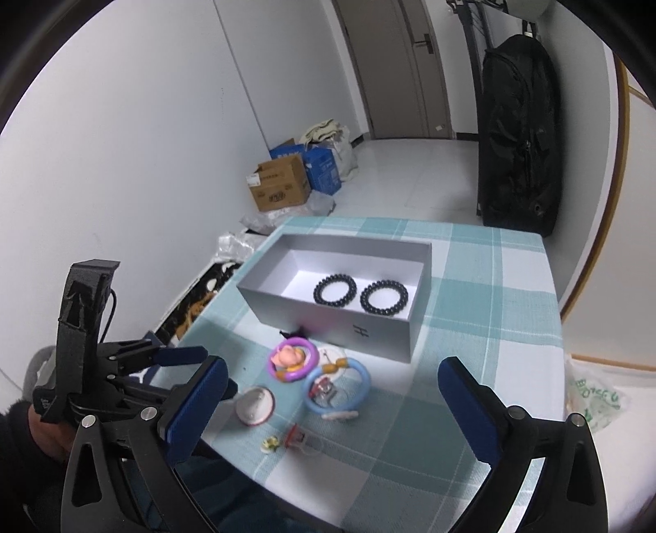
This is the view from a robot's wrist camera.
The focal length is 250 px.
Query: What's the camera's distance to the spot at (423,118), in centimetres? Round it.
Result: Approximately 192 cm.
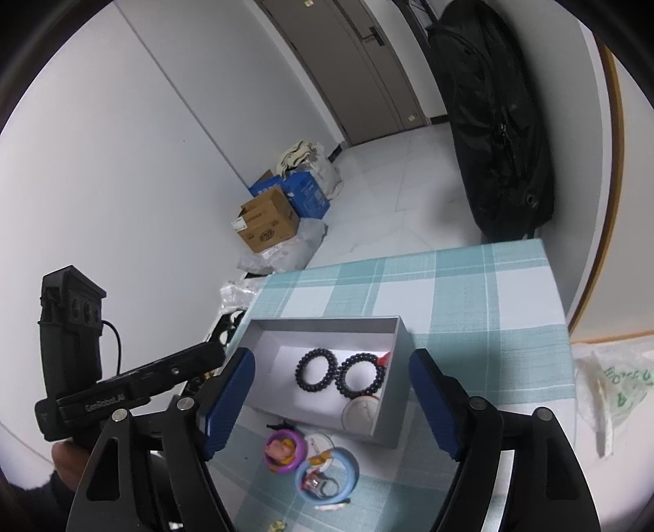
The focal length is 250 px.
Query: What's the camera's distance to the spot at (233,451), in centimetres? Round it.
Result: Approximately 24 cm.
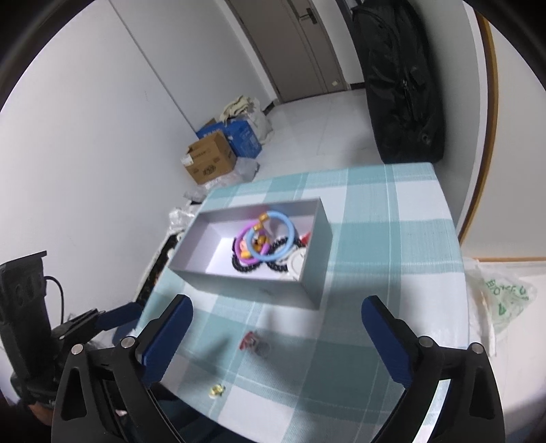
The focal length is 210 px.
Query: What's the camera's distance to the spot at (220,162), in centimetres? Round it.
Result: Approximately 113 cm.
